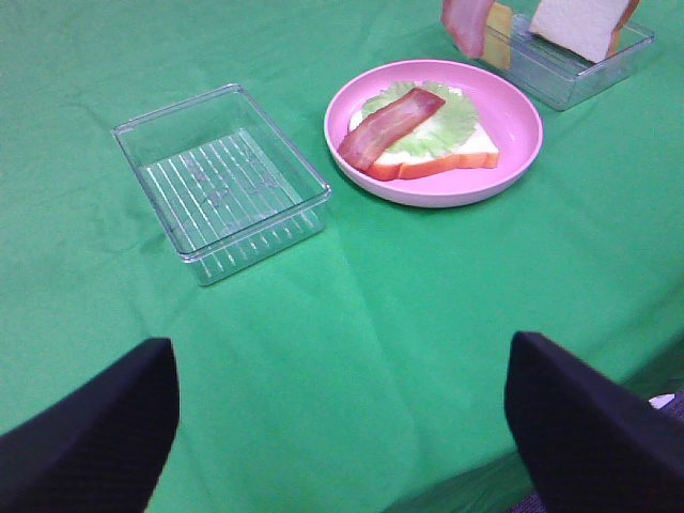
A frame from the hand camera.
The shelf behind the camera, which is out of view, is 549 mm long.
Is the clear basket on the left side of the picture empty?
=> Yes, the clear basket on the left is empty.
From where this photo was taken, how far away is the plate located at (513,133)? Report lengths in cm. Return JSON.
=> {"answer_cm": 53.4}
What's the as-the-crow-flies distance from the plate located at (513,133) to point (659,466)? Report lengths in cm. Return JSON.
=> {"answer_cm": 50.1}
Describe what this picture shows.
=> A pink plate holding bread, lettuce and bacon sits on a green surface near an empty clear basket, with another clear container of food at the top right and dark gripper fingers at the bottom.
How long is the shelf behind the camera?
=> The shelf behind the camera is 549 mm long.
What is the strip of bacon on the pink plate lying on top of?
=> The bacon is lying on a lettuce leaf and a slice of bread.
